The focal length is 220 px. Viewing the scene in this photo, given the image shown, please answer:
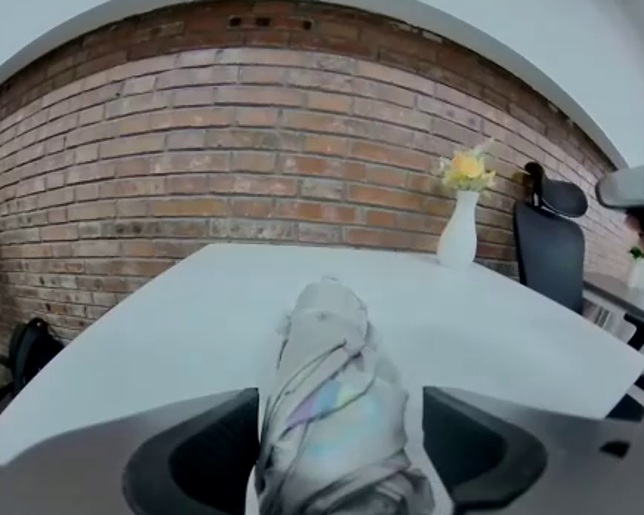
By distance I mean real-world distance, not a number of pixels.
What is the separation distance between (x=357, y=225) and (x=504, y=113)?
68.6 centimetres

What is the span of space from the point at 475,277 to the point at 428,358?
398mm

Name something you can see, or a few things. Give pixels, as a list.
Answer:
- brick wall [8, 228]
- umbrella [336, 404]

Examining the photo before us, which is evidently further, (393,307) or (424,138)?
(424,138)

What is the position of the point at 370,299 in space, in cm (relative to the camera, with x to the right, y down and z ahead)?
(7.6, 6.5, 33.8)

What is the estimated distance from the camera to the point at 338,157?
23.43 inches

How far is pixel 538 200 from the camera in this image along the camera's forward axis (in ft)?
1.780

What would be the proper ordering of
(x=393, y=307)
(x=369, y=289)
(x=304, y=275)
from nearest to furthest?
(x=393, y=307)
(x=369, y=289)
(x=304, y=275)

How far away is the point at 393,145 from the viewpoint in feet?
1.956

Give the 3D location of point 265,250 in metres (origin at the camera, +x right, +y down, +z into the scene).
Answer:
(-0.145, -0.018, 0.576)

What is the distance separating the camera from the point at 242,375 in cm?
17.6

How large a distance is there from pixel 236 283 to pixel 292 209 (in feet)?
1.039

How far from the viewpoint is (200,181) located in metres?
0.580

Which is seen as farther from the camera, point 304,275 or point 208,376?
point 304,275

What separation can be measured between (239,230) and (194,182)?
0.182 meters

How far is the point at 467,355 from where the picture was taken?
0.208 meters

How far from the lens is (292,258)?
526 millimetres

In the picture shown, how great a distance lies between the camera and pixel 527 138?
61.3 centimetres
